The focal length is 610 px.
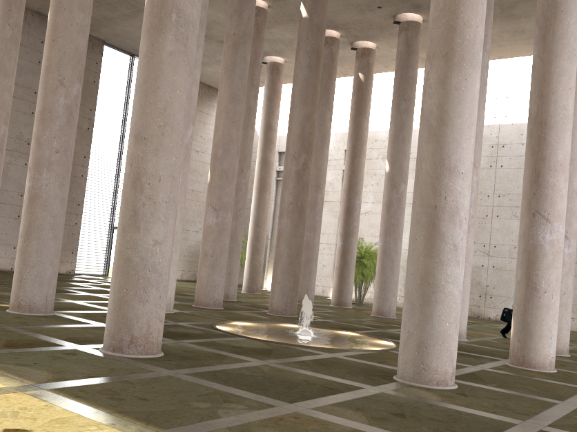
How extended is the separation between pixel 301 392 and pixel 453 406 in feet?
5.85

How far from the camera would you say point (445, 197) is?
8.47 m

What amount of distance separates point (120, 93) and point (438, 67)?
22.4 metres

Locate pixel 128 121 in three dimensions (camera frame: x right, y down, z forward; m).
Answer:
(-7.51, -4.42, 28.59)

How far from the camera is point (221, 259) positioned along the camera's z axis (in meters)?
17.1

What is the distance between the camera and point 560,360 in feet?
43.8

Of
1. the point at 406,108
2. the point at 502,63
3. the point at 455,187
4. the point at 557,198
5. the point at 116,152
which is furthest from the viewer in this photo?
the point at 116,152

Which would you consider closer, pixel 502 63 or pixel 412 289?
pixel 412 289

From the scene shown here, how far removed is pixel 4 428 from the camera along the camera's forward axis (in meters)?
4.58

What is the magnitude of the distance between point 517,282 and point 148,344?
7096 millimetres

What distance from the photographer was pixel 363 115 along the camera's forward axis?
79.2 feet

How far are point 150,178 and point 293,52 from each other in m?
19.3

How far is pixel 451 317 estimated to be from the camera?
840 cm

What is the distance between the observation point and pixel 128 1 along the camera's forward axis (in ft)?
74.4

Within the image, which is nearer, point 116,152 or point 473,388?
point 473,388

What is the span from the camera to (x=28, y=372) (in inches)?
259

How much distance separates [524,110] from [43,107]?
65.9ft

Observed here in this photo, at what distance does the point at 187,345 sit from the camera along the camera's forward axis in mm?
9700

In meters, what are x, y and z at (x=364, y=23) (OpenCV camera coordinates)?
(2.76, -7.07, 22.49)

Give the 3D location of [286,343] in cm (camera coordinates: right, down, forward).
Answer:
(-3, 231, 1106)

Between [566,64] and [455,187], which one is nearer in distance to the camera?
[455,187]

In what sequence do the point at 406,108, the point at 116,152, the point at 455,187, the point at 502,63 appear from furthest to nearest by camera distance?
the point at 116,152 > the point at 502,63 > the point at 406,108 > the point at 455,187

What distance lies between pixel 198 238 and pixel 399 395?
25771 millimetres
